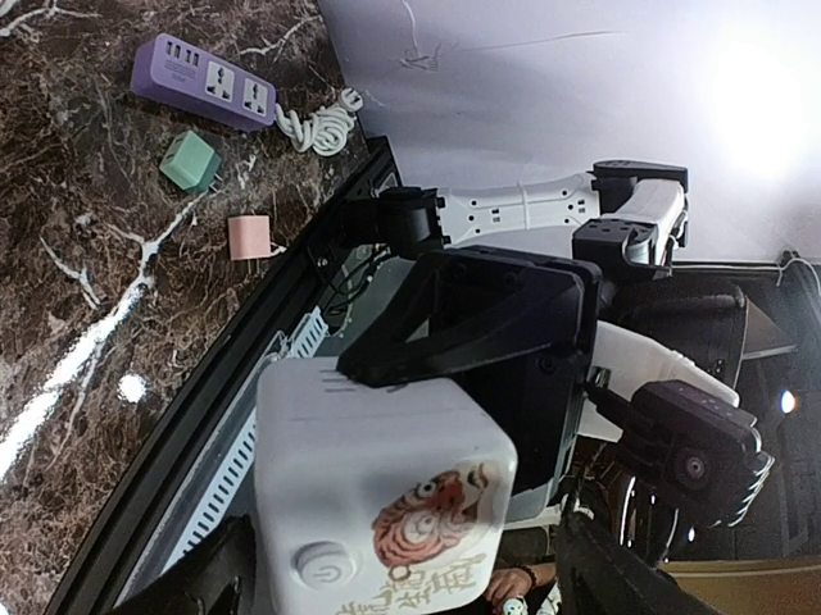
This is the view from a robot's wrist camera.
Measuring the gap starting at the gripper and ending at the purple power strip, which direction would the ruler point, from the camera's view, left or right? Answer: left
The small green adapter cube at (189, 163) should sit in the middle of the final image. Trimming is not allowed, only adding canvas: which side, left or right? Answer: left
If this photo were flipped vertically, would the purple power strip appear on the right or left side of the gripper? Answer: left
